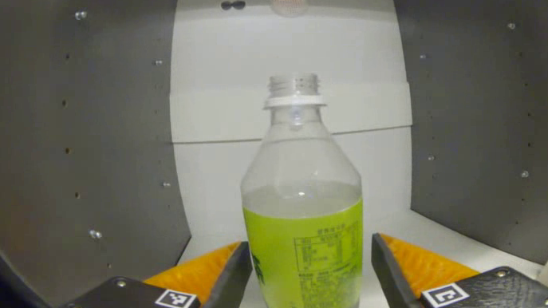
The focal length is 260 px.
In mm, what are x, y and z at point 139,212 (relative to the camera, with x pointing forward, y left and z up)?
(229, 136, -73)

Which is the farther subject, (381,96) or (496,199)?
(381,96)

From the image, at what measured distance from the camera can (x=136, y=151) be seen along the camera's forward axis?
238 mm

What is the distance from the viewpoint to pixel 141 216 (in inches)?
9.14

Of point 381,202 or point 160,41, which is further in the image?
point 381,202

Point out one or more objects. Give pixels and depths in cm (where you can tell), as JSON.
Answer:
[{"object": "white cabinet floor", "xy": [441, 231], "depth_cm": 30.9}, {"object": "clear bottle", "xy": [305, 231]}]

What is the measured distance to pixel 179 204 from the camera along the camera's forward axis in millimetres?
359

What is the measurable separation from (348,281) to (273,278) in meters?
0.04

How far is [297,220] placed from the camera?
0.11m

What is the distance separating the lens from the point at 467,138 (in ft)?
0.83

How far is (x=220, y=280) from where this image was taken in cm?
11.2

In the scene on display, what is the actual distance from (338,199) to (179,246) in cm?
29.8

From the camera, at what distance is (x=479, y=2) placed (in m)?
0.16

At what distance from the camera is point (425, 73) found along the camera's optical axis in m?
0.32

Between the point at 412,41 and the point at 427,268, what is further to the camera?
the point at 412,41

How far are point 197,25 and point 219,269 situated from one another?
367mm

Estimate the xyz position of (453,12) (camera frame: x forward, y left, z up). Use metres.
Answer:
(0.214, -0.226, 0.193)

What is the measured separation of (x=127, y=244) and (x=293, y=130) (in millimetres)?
193
